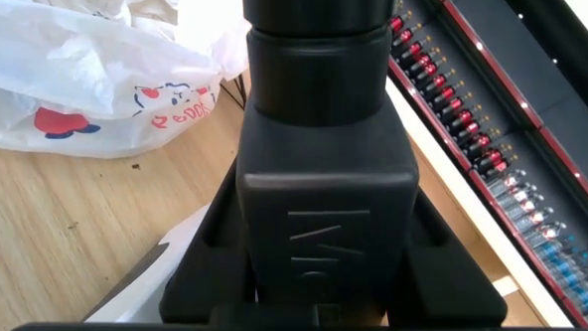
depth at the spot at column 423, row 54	1.565 m
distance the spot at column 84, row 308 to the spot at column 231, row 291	0.113 m
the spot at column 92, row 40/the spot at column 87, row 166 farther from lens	the spot at column 87, row 166
